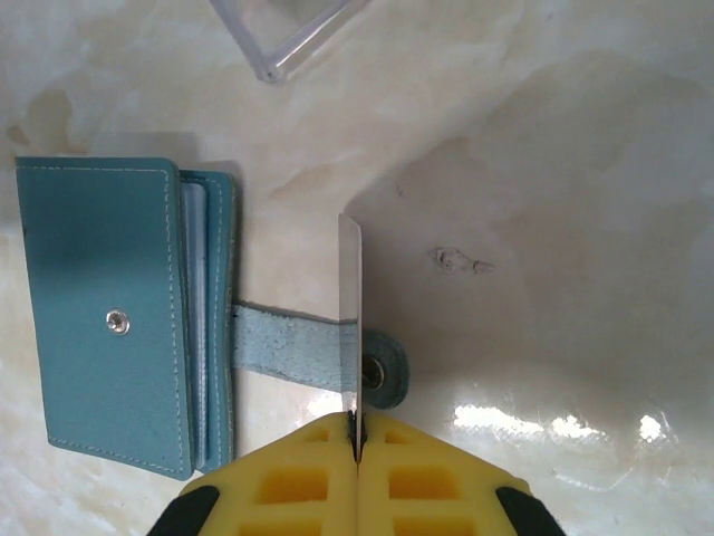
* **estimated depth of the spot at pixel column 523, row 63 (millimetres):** 100
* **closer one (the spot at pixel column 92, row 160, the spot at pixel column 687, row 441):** spot at pixel column 687, row 441
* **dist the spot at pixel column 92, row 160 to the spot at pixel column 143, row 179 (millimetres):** 21
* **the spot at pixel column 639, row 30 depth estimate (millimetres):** 91
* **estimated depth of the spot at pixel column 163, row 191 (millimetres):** 127
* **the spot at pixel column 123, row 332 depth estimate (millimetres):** 142
